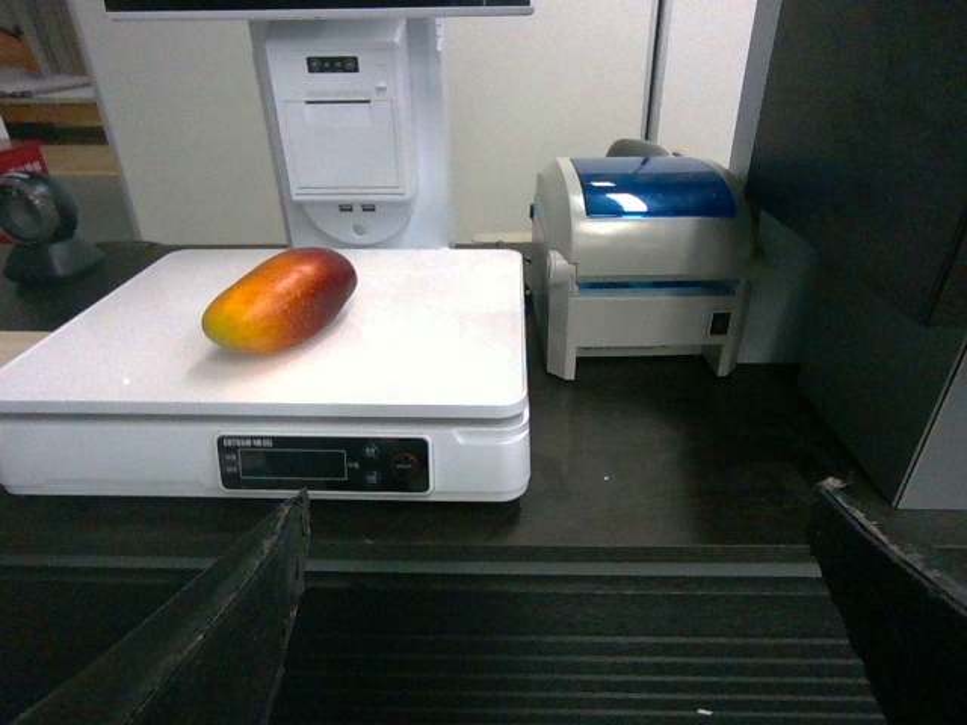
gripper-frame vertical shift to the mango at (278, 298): 0.085 metres down
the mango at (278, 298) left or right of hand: Left
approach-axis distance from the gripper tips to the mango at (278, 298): 0.289 metres
